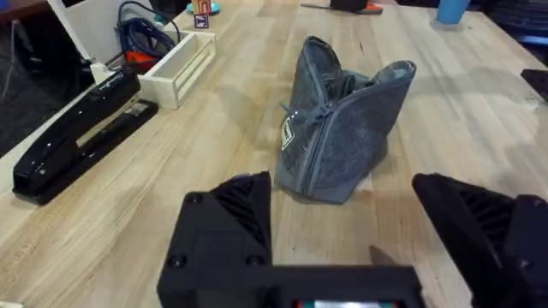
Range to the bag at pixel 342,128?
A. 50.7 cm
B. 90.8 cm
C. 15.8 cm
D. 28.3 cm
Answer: D. 28.3 cm
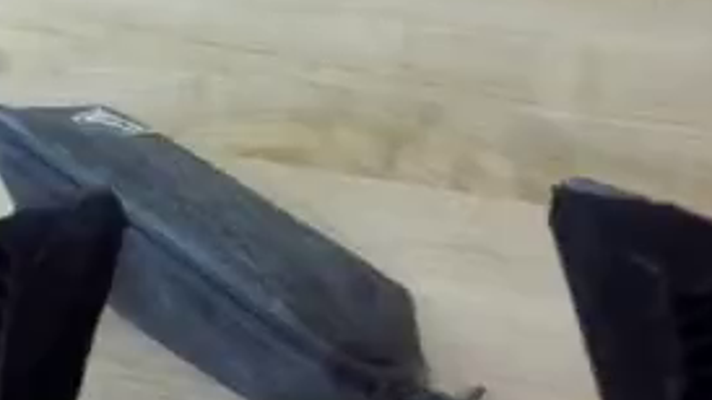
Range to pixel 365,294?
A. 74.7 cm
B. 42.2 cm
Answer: B. 42.2 cm
